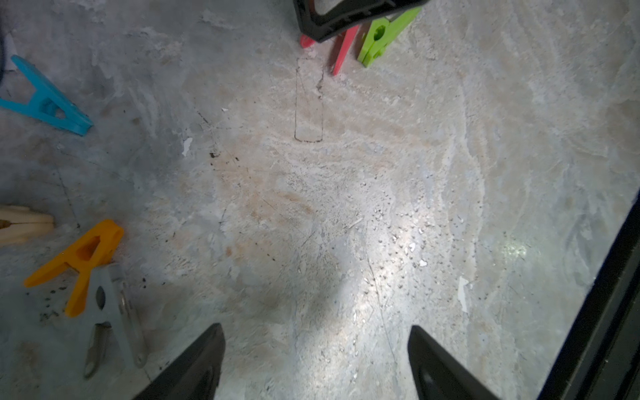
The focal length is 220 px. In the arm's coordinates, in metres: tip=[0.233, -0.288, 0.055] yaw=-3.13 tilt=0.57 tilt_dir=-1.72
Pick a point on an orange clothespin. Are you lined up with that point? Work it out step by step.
Orange clothespin: at (79, 263)
Where the gripper would land: (308, 295)
Error right in the image: about -0.124 m
Error up in the image: about 0.023 m
Image right, in the arm's axes = (cos(yaw), sin(yaw)) = (cos(-3.13), sin(-3.13)) = (-1.000, -0.012)
Image up, in the arm's axes = (-sin(yaw), cos(yaw)) = (0.012, -1.000)
Move = error right * image right + error up * image up = -0.124 * (-1.000, -0.012) + 0.023 * (0.012, -1.000) = (0.124, -0.022) m
Target = tip + move = (0.233, -0.288) + (0.124, -0.022) = (0.357, -0.310) m
Distance to move = sqrt(0.124^2 + (-0.022)^2) = 0.126 m
Lined up (within 0.02 m)? 0.126 >= 0.02, so no
